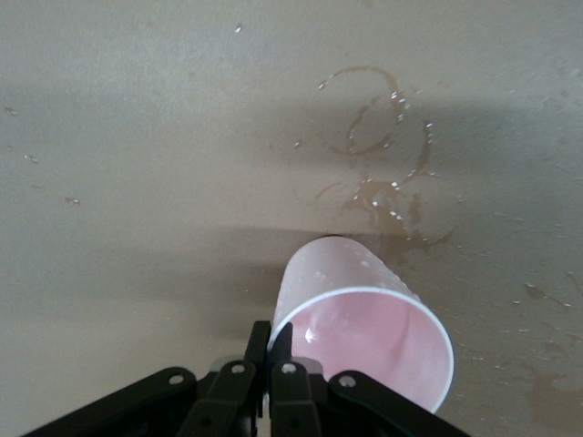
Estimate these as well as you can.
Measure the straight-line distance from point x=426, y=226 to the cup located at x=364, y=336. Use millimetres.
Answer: 73
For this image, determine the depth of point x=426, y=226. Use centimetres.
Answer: 20.3
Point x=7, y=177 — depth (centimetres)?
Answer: 20.3
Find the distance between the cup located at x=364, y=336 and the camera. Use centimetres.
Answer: 20.2
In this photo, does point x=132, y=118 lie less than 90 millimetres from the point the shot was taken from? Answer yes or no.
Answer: no
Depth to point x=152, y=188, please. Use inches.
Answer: 7.9
